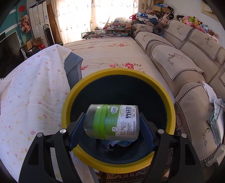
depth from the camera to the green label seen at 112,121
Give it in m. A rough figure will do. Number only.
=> 0.10
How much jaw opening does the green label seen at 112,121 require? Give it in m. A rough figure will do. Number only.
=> 0.04
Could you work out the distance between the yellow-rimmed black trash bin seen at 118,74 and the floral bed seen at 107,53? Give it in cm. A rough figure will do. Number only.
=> 115
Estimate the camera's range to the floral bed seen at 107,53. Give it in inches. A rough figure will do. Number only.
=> 49
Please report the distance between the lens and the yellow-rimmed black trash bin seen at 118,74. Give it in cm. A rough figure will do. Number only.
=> 22
